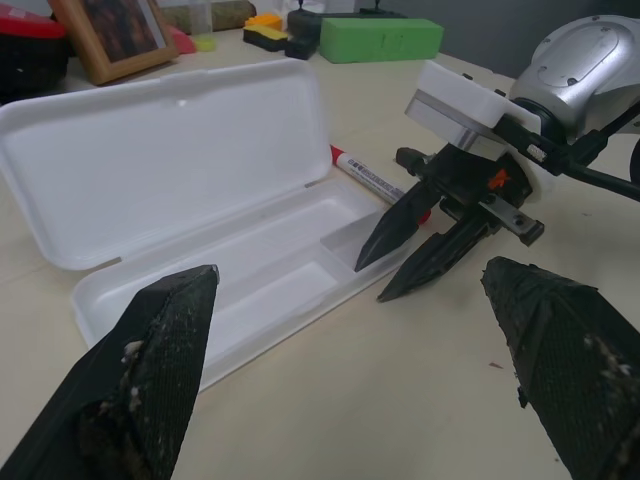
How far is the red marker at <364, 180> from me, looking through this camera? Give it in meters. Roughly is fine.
0.34 meters
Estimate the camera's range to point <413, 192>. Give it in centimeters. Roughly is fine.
25 centimeters
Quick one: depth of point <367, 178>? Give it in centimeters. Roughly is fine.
34 centimeters
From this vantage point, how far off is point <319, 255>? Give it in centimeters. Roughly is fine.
27 centimeters
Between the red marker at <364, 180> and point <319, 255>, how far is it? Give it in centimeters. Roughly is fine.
10 centimeters
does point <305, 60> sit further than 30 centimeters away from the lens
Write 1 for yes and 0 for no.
1
